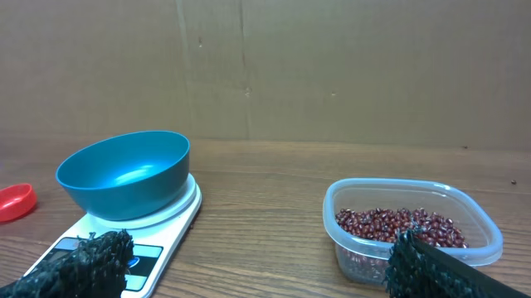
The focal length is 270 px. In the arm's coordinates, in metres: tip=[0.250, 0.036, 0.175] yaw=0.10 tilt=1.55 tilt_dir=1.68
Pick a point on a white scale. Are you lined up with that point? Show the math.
White scale: at (158, 231)
Going straight down, the gripper lands: below the image
Offset right in the image ~ -0.143 m
Offset up in the image ~ 0.189 m
Image right, in the arm's axes = (cos(yaw), sin(yaw)) = (cos(0.10), sin(0.10)) = (0.995, 0.100)
Image up, in the arm's axes = (-sin(yaw), cos(yaw)) = (-0.100, 0.995)
Move = offset right * image right + offset up * image up = -0.143 * (0.995, 0.100) + 0.189 * (-0.100, 0.995) = (-0.161, 0.174) m
New position = tip + move = (0.250, 0.036) + (-0.161, 0.174) = (0.089, 0.210) m
Distance to move = sqrt((-0.161)**2 + 0.174**2) = 0.237 m
Lined up (within 0.02 m)? 0.237 >= 0.02, so no
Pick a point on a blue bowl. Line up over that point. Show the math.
Blue bowl: at (128, 175)
Going straight down, the gripper lands: below the image
Offset right in the image ~ -0.227 m
Offset up in the image ~ 0.296 m
Image right, in the arm's axes = (cos(yaw), sin(yaw)) = (cos(0.10), sin(0.10)) = (0.995, 0.100)
Image up, in the arm's axes = (-sin(yaw), cos(yaw)) = (-0.100, 0.995)
Move = offset right * image right + offset up * image up = -0.227 * (0.995, 0.100) + 0.296 * (-0.100, 0.995) = (-0.255, 0.272) m
New position = tip + move = (0.250, 0.036) + (-0.255, 0.272) = (-0.005, 0.308) m
Distance to move = sqrt((-0.255)**2 + 0.272**2) = 0.373 m
Lined up before moving (within 0.02 m)? 0.373 >= 0.02, so no
